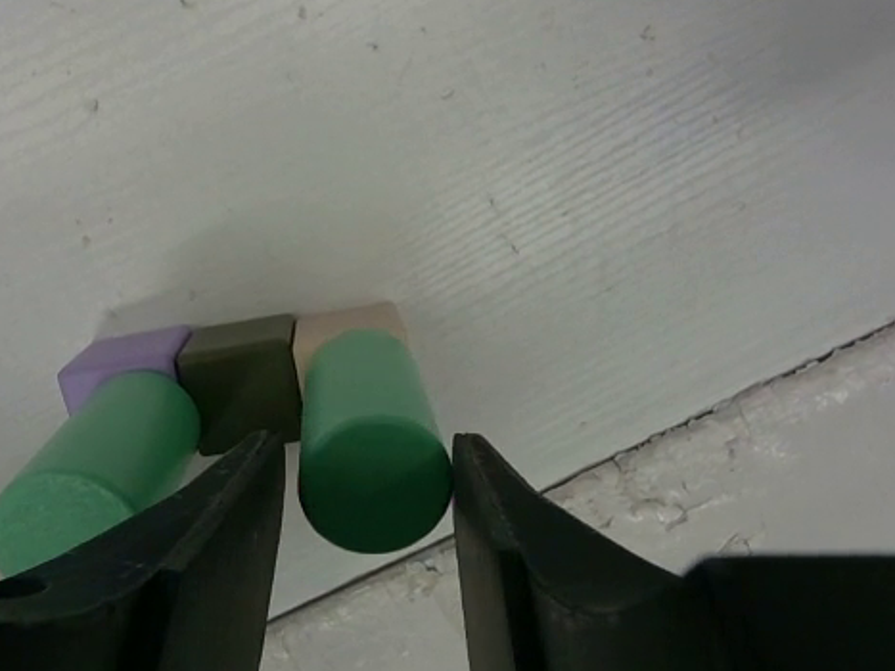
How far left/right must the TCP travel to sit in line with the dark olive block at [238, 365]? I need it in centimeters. 3.3 centimeters left.
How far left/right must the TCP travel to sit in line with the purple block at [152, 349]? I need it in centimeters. 5.5 centimeters left.
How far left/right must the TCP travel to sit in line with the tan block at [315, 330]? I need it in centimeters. 1.4 centimeters left.
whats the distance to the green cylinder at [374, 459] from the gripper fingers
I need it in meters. 0.012 meters.
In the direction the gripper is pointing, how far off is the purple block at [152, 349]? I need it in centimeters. 4.8 centimeters.
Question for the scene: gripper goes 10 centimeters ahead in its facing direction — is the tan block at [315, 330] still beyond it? No.
